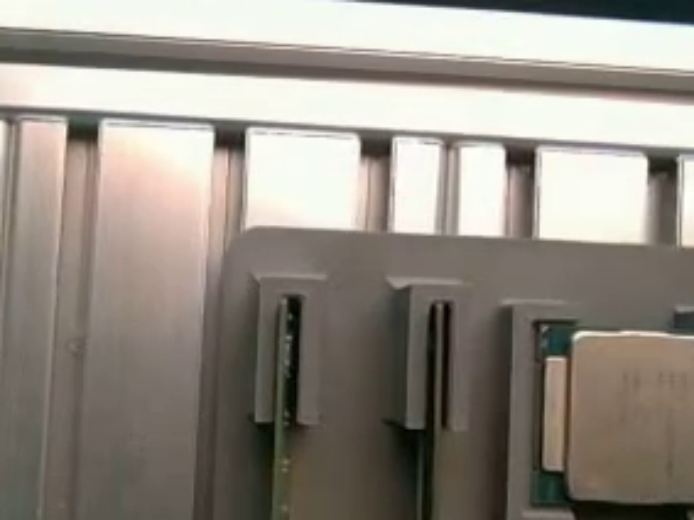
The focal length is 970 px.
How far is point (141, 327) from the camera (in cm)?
26.0
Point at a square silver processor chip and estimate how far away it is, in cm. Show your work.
Location: (641, 398)
Edges: (642, 332), (642, 504)
Apparent size = 504 - 332 = 172 px
True size: about 4.3 cm
Distance = focal length * true size / apparent size = 970 * 4.3 / 172 = 24.2 cm
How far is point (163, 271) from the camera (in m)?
0.261
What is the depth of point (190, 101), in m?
0.263
